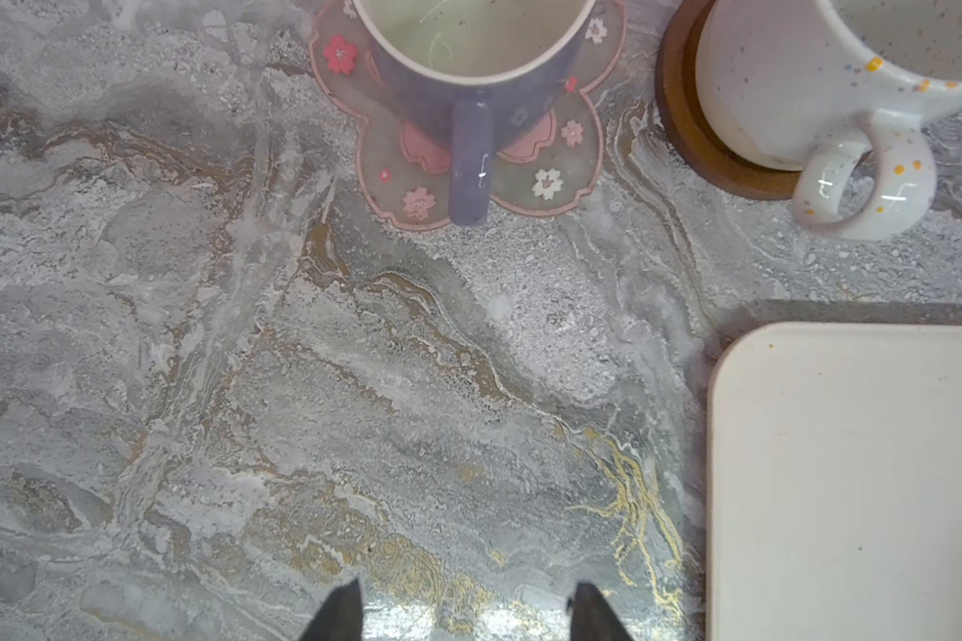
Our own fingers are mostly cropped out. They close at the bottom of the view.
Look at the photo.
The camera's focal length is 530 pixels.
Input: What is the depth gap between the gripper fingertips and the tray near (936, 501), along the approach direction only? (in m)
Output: 0.116 meters
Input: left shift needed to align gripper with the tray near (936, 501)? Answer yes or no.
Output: No
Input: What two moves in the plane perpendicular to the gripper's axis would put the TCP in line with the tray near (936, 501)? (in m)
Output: 0.221 meters right and 0.095 meters down
